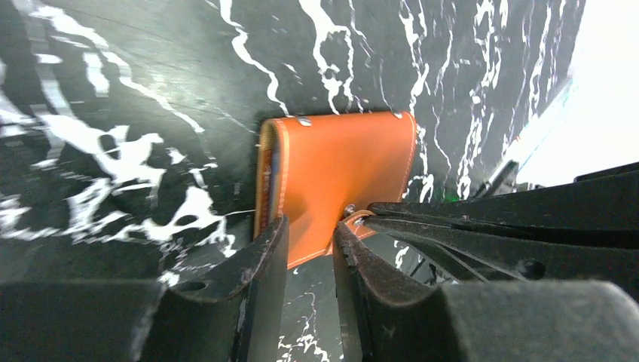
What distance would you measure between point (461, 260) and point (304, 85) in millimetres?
114

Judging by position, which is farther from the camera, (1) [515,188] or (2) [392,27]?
(1) [515,188]

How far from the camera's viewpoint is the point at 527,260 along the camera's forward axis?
0.421 feet

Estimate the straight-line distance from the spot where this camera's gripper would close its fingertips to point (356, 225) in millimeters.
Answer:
44

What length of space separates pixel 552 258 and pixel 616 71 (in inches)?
19.60

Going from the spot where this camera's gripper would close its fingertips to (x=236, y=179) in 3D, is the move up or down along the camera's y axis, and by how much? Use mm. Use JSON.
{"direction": "up", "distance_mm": 20}

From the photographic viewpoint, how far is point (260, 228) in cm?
16.0

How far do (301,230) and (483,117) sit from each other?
24.0cm

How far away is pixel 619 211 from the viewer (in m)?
0.112

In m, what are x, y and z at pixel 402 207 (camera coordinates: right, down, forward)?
(0.045, 0.012, 0.166)

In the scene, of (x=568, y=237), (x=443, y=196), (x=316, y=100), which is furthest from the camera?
(x=443, y=196)

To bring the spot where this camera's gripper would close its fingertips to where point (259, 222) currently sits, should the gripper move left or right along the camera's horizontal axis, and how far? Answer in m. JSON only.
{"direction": "left", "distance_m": 0.024}

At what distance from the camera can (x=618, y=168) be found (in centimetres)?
13.1

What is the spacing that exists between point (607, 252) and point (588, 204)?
18 millimetres

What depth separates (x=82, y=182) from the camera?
10.5cm

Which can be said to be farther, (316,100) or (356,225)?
(356,225)

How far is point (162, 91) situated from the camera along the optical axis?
4.35 inches

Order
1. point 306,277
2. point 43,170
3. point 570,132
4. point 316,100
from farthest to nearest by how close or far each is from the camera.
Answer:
point 570,132, point 306,277, point 316,100, point 43,170

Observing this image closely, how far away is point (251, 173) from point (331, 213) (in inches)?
1.94

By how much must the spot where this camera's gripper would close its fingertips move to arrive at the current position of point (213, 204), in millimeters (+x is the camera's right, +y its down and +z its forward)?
(-41, -9, -7)

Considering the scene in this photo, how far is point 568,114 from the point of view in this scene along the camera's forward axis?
21.00 inches

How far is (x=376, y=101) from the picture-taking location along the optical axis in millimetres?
191

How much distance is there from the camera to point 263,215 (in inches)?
6.15

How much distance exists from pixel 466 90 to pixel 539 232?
167 millimetres

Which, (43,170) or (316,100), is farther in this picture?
(316,100)

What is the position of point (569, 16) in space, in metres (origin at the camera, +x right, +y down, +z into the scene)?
(0.293, -0.192, 0.369)

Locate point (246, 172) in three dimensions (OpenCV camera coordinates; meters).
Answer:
(-0.030, -0.005, 0.147)
